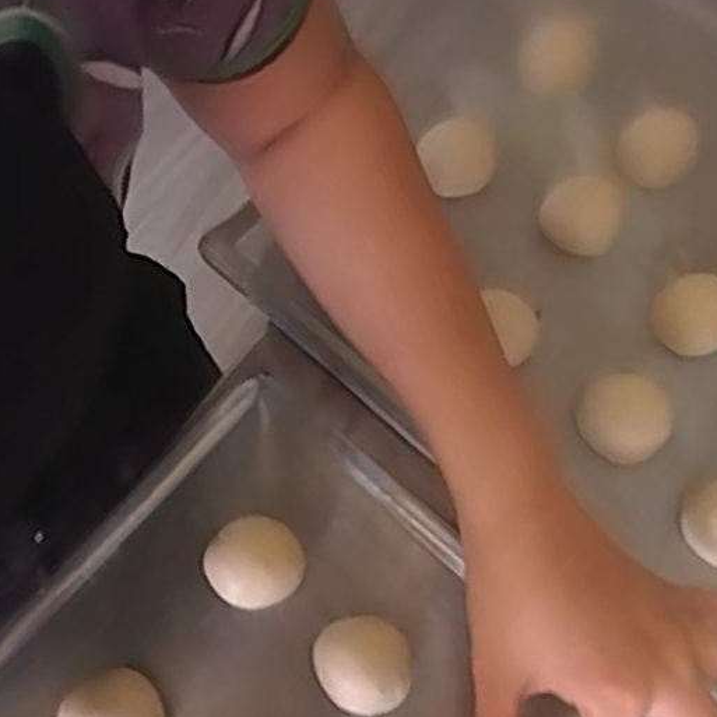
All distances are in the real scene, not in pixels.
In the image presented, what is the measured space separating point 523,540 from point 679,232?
0.234 meters

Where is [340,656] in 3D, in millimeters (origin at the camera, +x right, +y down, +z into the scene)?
(-8, 126, 386)

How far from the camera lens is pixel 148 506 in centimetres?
43.6

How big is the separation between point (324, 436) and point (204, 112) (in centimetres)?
16.8

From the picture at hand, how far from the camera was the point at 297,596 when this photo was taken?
0.429m

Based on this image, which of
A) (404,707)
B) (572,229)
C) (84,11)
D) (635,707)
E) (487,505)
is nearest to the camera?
(84,11)

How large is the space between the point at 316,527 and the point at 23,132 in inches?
10.82

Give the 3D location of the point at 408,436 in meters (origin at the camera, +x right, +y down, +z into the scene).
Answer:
(0.025, 0.039, 0.447)

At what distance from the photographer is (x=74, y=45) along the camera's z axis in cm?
20.8

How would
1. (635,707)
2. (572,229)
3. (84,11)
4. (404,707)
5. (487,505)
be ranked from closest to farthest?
(84,11) < (635,707) < (487,505) < (404,707) < (572,229)

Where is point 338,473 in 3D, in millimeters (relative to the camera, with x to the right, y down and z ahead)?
(-10, 56, 444)

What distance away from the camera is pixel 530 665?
1.086 ft

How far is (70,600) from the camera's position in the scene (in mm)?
422

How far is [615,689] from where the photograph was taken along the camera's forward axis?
311mm

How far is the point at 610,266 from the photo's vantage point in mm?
494

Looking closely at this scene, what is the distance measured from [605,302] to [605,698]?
0.236 m

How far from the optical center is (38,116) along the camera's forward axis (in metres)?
0.206

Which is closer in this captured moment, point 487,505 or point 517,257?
point 487,505

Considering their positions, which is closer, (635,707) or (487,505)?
(635,707)

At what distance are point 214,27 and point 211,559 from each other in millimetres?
229

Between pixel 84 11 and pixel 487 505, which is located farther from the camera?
pixel 487 505

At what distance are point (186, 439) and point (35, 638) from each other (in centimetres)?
11.2

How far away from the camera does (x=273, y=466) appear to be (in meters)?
0.447
